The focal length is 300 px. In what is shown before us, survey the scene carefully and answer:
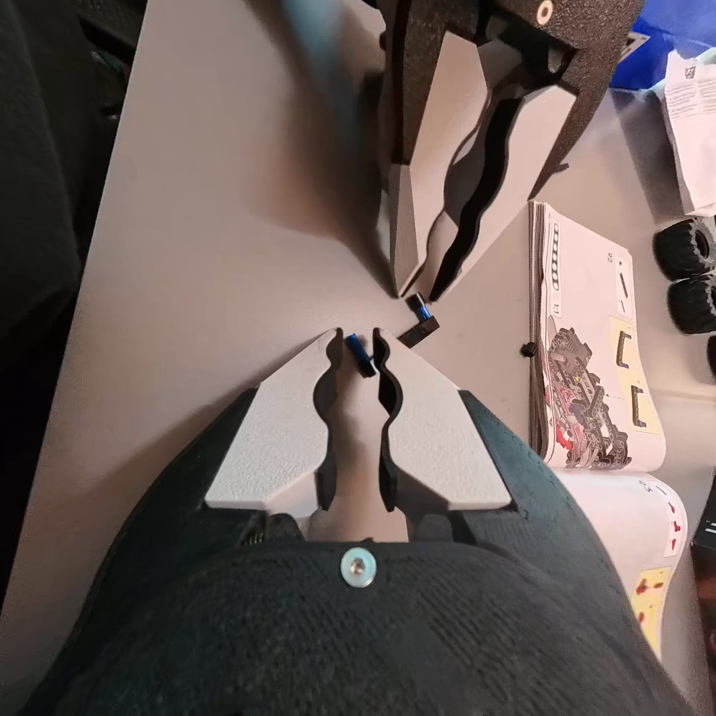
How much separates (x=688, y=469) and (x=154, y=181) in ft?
1.461

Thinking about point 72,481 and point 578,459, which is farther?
point 578,459

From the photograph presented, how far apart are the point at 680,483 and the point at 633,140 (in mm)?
342

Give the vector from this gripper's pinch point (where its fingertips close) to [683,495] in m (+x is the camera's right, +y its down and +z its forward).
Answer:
(0.281, 0.133, 0.107)

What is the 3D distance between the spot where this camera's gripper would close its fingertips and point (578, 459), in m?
0.176

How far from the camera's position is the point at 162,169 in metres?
0.134

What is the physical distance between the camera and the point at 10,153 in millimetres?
86

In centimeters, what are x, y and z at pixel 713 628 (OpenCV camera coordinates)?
(28.1, 21.4, 23.7)

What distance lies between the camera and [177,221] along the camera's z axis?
0.440 feet

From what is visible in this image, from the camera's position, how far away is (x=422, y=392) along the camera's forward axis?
0.093 meters

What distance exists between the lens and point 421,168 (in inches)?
5.00

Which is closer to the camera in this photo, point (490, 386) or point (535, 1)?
point (535, 1)

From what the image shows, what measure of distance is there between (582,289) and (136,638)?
30.2cm

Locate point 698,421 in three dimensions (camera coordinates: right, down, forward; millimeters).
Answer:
(326, 61, 288)

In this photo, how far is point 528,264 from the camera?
0.224m

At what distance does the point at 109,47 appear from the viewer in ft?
0.519

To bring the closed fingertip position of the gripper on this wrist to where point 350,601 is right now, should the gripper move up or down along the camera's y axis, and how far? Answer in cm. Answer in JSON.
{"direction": "down", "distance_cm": 5.2}

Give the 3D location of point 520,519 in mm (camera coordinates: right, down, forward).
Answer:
(33, 33, 60)

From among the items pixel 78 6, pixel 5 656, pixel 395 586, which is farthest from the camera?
pixel 78 6

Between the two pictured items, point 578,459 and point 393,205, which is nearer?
point 393,205

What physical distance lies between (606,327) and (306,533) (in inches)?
10.71

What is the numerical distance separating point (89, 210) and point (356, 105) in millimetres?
154

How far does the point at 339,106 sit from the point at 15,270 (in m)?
0.176

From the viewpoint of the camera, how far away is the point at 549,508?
62mm

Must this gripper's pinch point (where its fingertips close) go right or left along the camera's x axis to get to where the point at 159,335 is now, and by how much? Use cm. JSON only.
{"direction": "left", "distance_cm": 8.3}

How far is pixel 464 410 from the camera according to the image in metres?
0.087

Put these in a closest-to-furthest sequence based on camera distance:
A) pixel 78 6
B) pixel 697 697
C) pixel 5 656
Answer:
pixel 5 656, pixel 78 6, pixel 697 697
